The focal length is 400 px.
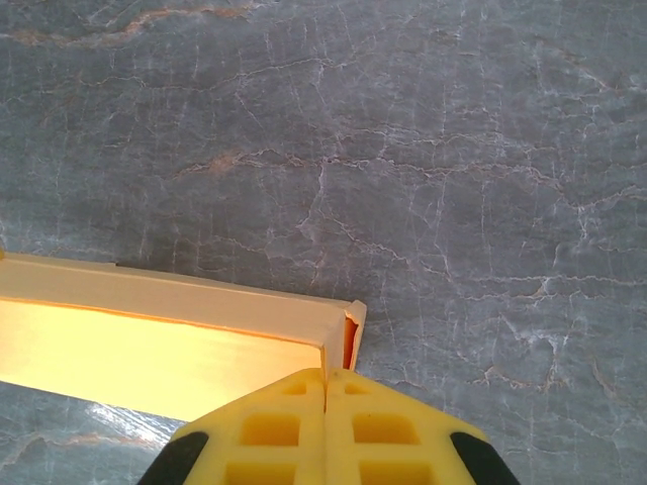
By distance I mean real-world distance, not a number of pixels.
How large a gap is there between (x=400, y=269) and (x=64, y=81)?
24.7 centimetres

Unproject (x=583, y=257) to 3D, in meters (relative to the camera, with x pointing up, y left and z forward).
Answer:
(-0.010, -0.140, 0.214)

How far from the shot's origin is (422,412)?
70 millimetres

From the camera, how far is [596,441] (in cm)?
20.3

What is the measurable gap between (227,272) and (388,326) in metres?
0.098

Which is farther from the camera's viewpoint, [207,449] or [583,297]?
[583,297]

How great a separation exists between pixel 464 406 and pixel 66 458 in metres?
0.229

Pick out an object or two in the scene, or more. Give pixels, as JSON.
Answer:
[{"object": "paper box", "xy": [121, 354]}]

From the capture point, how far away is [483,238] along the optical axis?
22.0 centimetres

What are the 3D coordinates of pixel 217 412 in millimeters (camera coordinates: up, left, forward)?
(-31, 20, 70)

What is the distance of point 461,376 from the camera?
0.213 m

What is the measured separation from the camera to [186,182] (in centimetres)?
24.0

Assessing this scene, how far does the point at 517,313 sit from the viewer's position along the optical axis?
0.214 metres

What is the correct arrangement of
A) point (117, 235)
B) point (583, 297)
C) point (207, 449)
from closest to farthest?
point (207, 449) → point (583, 297) → point (117, 235)

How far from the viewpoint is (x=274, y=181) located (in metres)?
0.235

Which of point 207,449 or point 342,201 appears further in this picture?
point 342,201

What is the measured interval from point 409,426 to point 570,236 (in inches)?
7.57

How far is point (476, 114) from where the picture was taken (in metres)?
0.228
